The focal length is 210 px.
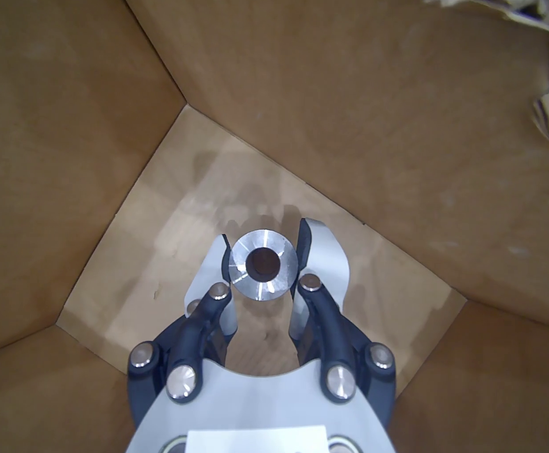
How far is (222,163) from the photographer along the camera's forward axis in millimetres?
171

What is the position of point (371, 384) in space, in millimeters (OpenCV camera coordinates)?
(29, 48, 63)

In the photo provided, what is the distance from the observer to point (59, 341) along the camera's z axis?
0.162 meters

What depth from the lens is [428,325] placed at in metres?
0.181

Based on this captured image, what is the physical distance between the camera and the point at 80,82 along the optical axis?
8.9 centimetres

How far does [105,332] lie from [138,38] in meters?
0.214

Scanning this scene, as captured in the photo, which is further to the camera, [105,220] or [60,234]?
[105,220]

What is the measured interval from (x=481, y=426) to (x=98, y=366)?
0.282m

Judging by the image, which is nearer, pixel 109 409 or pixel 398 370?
pixel 109 409

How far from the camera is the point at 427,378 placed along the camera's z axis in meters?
0.173

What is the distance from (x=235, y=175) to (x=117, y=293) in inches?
5.49

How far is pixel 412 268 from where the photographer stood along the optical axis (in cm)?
17.9

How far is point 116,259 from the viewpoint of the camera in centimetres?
17.7

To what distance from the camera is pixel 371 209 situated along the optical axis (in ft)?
0.466

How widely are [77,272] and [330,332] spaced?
20.1 centimetres

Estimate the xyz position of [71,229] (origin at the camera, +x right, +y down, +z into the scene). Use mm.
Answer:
(-136, 3, 135)

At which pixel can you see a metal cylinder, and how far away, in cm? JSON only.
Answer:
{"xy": [264, 265], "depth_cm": 10.8}

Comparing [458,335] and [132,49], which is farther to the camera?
[458,335]
